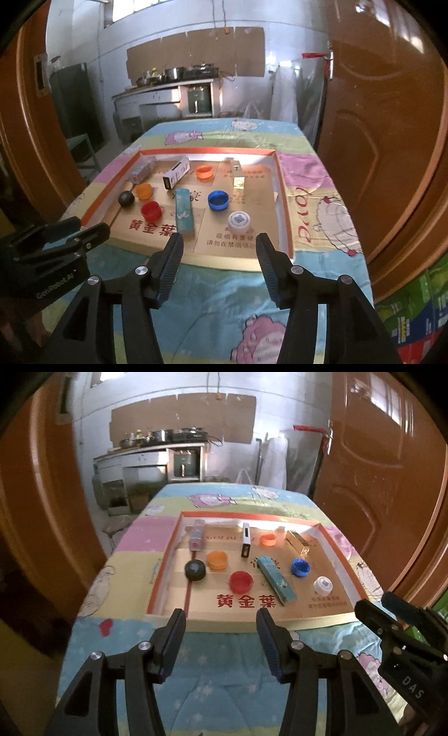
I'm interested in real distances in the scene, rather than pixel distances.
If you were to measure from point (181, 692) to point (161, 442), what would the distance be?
1783 mm

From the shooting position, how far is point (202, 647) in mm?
170

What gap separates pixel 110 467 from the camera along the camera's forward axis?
1.283m

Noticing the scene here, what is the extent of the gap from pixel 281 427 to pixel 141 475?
1724 millimetres

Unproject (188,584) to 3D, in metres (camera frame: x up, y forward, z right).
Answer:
(-0.023, 0.227, -0.045)

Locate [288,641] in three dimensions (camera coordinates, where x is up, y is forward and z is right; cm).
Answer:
(-3.9, 8.1, 3.5)

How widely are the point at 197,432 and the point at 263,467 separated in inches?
26.89

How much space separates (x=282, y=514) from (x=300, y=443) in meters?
1.426

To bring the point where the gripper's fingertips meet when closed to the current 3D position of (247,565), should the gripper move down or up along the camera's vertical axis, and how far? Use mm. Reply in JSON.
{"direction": "up", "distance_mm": 37}

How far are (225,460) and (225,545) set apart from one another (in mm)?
1904

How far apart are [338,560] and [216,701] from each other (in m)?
0.292

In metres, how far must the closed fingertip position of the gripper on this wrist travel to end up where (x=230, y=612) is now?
0.075

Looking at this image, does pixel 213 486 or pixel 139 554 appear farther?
pixel 213 486

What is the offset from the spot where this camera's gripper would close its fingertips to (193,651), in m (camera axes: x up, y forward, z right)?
(-0.054, 0.035, -0.031)

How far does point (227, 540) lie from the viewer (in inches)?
11.80

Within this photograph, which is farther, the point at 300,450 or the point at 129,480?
the point at 129,480

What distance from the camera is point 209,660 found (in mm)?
160

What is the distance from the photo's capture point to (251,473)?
1850mm

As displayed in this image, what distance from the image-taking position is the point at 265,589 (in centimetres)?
22.9

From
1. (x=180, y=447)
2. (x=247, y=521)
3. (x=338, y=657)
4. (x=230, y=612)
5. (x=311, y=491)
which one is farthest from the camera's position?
(x=180, y=447)

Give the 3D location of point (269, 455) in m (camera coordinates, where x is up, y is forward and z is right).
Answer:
(0.922, 1.148, 0.393)

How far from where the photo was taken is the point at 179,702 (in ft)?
0.408

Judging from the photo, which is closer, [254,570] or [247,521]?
[254,570]

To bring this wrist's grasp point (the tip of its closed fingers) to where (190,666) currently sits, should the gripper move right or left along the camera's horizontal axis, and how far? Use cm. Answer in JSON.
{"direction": "left", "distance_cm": 3.2}

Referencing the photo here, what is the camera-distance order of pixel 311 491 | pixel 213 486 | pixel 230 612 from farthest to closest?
1. pixel 311 491
2. pixel 213 486
3. pixel 230 612

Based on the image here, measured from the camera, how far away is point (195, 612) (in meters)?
0.200

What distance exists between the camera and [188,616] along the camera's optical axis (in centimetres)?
19.5
